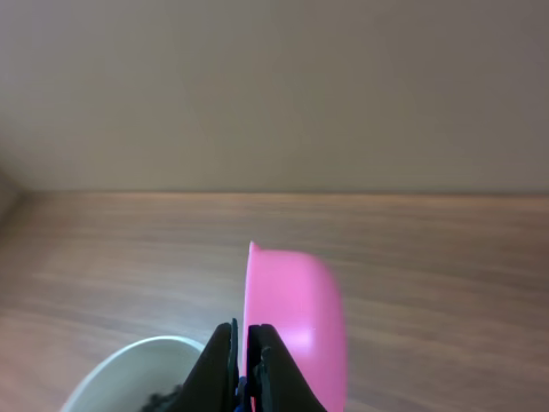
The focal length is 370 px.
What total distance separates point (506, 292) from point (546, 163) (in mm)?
125

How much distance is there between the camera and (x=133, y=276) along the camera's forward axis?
516 millimetres

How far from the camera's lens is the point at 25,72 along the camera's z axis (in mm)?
504

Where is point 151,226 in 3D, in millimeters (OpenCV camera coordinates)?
(-196, 32, 578)

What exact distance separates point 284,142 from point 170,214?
0.236m

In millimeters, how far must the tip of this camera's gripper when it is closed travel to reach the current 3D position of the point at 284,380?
32

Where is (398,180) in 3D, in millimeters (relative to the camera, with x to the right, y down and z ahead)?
(140, -29, 432)

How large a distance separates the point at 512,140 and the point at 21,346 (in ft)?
2.148

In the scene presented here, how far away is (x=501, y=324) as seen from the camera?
31.4 cm

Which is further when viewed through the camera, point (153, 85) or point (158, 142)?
point (158, 142)

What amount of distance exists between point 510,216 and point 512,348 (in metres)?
0.131

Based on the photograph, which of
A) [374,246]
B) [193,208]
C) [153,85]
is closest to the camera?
[374,246]

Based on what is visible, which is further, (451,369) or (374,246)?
(374,246)

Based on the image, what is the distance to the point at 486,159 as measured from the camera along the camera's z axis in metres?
0.371

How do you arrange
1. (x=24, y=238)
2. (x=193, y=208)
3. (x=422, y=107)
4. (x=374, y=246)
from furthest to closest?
(x=24, y=238) > (x=193, y=208) > (x=374, y=246) > (x=422, y=107)

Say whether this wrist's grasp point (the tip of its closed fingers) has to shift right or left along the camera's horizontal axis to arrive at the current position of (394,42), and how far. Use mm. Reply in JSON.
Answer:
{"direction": "right", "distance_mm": 105}

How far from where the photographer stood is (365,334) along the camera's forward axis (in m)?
0.348

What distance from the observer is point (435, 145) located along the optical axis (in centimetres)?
37.9

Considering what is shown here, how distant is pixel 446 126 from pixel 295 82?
0.487 ft

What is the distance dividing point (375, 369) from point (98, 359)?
12.87 inches

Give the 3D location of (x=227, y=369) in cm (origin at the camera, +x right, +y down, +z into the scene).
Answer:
(-0.9, 3.0, 6.9)

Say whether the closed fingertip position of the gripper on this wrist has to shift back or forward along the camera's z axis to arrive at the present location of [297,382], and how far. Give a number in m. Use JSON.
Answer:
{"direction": "back", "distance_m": 0.030}

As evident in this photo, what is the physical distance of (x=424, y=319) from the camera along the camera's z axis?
0.338 metres

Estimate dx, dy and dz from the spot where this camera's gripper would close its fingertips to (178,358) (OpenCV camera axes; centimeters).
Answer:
(-7.4, 9.5, 21.4)

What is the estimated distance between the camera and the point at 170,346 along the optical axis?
0.981 ft

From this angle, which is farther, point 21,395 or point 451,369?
point 21,395

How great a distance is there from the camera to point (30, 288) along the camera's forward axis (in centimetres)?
59.0
